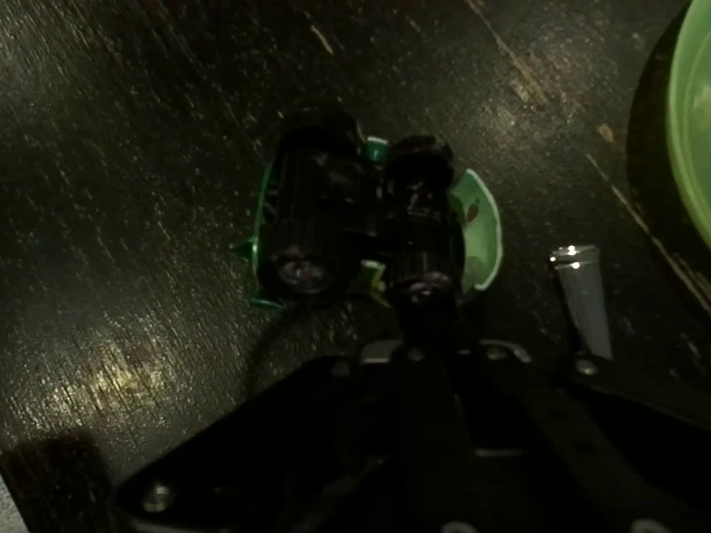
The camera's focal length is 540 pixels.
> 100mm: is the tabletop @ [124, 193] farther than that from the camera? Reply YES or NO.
YES.
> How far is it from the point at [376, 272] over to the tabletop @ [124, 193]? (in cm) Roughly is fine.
About 12cm.
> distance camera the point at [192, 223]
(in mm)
About 220mm.
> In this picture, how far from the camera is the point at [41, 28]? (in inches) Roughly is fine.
About 9in.
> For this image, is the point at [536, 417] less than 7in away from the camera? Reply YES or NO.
YES.
